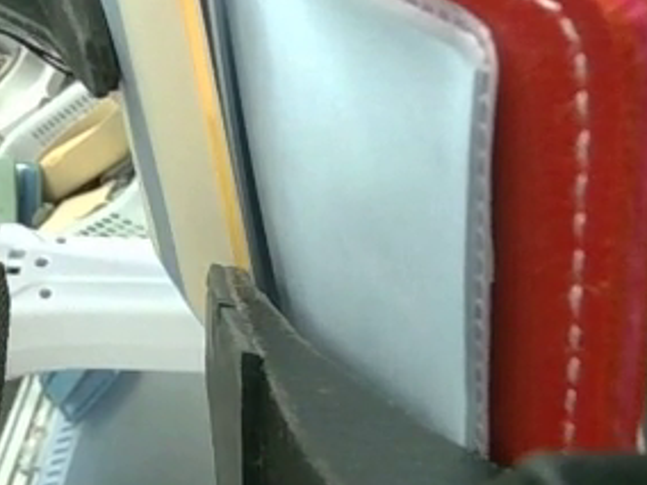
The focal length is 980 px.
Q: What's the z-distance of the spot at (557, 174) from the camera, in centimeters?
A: 8 cm
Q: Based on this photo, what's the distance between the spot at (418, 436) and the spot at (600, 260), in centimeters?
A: 2 cm
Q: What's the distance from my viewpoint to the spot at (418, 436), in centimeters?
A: 9 cm
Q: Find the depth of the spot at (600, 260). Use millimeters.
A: 83 mm
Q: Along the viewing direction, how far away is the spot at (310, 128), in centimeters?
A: 11 cm
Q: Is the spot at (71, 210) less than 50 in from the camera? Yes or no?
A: Yes
